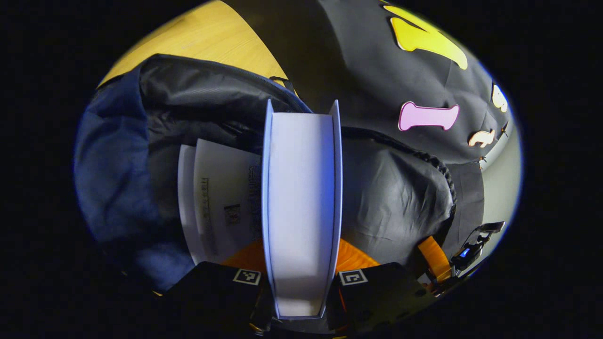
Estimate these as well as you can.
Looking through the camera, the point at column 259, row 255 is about 10 cm away.
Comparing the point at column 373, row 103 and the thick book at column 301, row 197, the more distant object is the point at column 373, row 103.
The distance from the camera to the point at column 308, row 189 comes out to 9 cm.
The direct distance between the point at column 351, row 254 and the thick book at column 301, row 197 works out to 7 cm.
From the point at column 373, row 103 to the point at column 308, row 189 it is 43 cm.
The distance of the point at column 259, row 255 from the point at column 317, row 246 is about 5 cm.
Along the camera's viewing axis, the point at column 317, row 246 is 8 cm out.
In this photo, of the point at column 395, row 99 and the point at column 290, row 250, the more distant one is the point at column 395, row 99.
